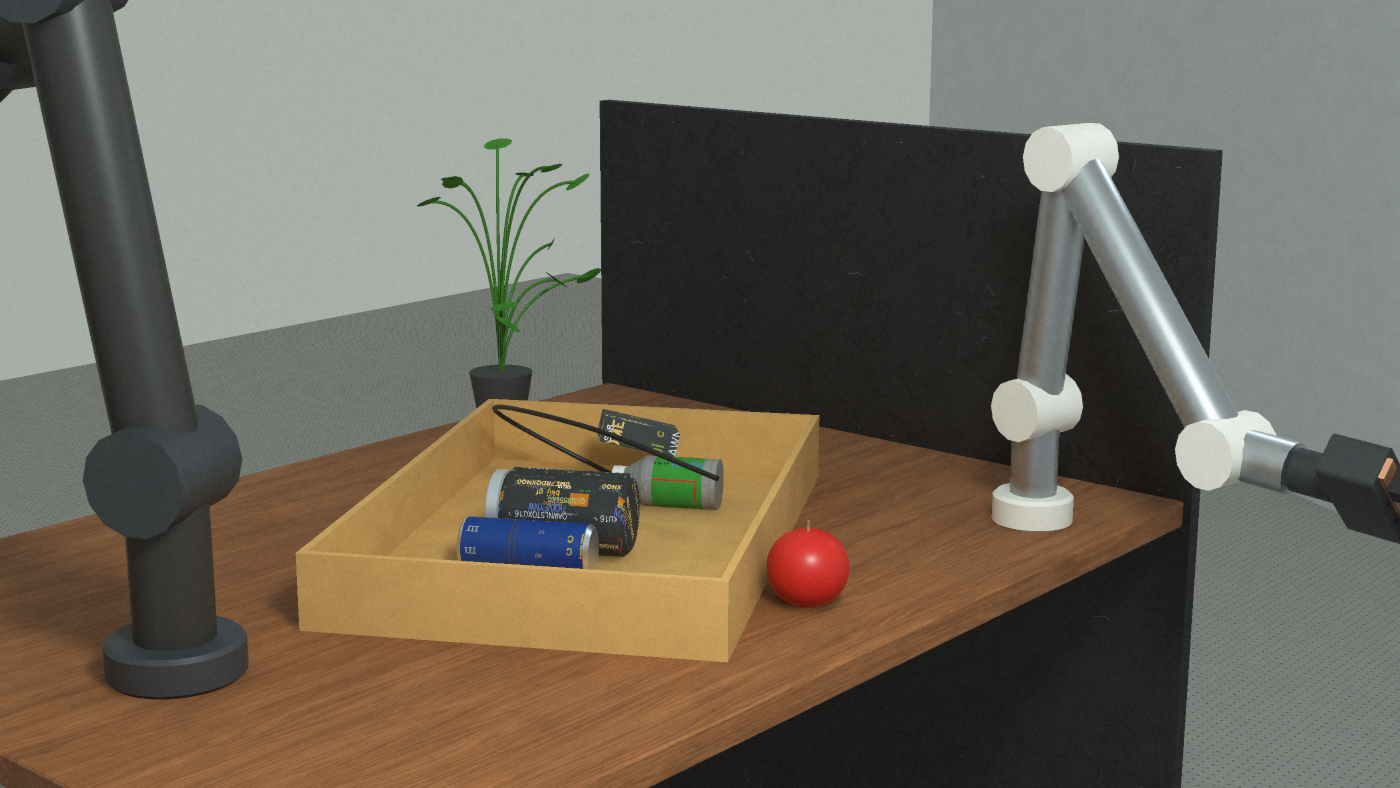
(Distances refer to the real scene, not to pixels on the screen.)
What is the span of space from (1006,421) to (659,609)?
21.05 inches

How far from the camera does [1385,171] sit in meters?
4.735

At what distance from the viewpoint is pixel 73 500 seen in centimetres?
508.7

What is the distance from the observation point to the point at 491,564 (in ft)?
5.743

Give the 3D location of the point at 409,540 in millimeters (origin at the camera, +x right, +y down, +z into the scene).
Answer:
(-304, 153, 2050)

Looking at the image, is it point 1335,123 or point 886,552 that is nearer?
point 886,552

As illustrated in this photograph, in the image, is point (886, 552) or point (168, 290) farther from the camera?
point (886, 552)

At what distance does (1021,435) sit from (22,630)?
101.5 centimetres

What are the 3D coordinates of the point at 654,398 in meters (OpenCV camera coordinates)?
(-0.062, 0.006, 2.671)

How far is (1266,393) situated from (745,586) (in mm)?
3756

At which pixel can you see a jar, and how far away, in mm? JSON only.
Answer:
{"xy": [570, 501], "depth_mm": 1965}

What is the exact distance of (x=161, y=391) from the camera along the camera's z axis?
5.279 ft

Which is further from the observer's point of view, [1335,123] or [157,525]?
[1335,123]

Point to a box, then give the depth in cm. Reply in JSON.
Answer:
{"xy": [639, 431], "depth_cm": 216.6}

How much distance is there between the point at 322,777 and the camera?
58.74 inches

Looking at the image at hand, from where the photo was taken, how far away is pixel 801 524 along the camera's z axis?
83.37 inches

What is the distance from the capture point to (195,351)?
6833 millimetres

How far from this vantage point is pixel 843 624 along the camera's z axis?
1818mm

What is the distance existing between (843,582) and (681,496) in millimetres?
337
